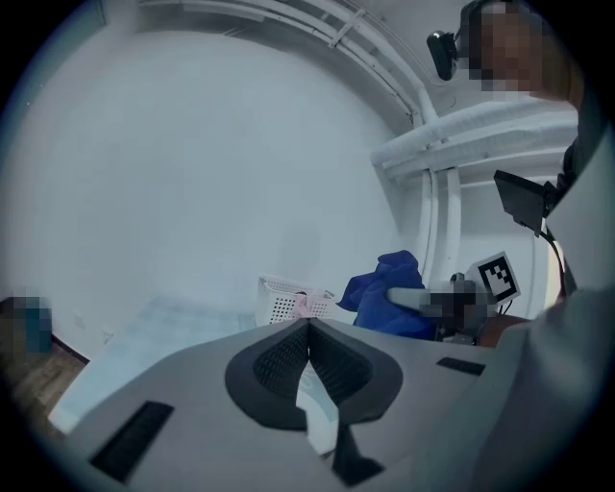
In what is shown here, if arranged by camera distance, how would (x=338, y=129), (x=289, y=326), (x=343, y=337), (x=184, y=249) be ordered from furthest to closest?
(x=338, y=129)
(x=184, y=249)
(x=289, y=326)
(x=343, y=337)

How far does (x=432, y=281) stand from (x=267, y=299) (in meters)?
0.95

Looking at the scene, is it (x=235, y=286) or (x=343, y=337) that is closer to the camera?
(x=343, y=337)

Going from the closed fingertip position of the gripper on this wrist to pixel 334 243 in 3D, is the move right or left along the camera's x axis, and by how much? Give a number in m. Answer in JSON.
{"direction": "right", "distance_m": 0.155}

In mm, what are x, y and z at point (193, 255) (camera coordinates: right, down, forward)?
(-494, 35, 533)

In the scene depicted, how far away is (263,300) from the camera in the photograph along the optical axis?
20.55 inches

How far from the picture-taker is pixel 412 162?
865 mm

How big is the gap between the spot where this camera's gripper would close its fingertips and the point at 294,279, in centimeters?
66.1

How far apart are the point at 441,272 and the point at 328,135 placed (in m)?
1.12

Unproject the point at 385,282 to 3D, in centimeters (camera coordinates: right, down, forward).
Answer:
(11.8, 5.3, 20.1)

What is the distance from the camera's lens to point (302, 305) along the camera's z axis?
0.50 metres

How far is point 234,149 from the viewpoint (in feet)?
1.93

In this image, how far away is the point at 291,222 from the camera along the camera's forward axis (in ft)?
2.41

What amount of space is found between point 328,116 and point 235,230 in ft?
3.24

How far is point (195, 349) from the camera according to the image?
0.06 m

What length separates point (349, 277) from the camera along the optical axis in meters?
0.93

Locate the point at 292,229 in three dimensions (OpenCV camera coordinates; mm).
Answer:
(-79, -93, 740)

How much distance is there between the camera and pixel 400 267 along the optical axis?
19.3cm

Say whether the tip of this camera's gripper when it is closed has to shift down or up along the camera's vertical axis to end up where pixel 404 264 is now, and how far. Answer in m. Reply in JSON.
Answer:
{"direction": "up", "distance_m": 0.027}

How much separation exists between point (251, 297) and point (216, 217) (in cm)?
40.2

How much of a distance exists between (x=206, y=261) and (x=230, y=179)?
391 millimetres

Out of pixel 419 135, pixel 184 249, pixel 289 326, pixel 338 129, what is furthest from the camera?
pixel 338 129

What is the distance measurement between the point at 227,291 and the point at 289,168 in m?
0.69

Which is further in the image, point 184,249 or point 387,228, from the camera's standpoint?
point 387,228

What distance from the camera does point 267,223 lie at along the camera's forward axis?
26.81 inches

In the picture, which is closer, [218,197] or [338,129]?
[218,197]

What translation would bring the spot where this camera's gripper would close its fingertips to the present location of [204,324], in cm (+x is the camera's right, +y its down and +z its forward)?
(-39.3, 23.4, 32.5)
